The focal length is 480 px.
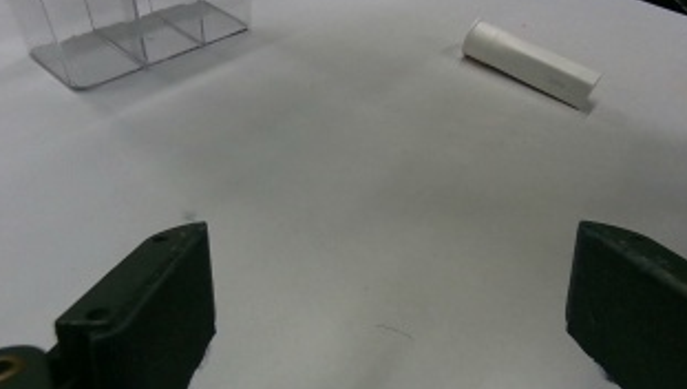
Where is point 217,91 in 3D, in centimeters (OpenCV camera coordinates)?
(-7.3, -5.9, 28.2)

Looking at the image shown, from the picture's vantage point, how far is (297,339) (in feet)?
0.568

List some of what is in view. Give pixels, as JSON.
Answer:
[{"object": "clear plastic rack", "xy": [133, 16]}]

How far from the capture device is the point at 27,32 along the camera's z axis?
0.270 meters

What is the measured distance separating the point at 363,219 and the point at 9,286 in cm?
14.2

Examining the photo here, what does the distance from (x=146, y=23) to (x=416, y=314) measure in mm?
218

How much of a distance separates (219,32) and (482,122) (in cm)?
17.9

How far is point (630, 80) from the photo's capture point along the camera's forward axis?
1.138ft

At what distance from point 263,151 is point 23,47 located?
0.174 meters

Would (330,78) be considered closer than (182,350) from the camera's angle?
No

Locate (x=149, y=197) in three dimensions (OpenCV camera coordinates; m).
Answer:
(-0.087, 0.002, 0.216)

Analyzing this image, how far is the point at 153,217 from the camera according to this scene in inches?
8.18

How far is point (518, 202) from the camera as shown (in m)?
0.240

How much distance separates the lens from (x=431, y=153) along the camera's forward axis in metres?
0.261

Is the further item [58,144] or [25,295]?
[58,144]

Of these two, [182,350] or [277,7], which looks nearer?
[182,350]

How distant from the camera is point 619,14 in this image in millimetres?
432

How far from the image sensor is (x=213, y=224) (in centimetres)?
20.9
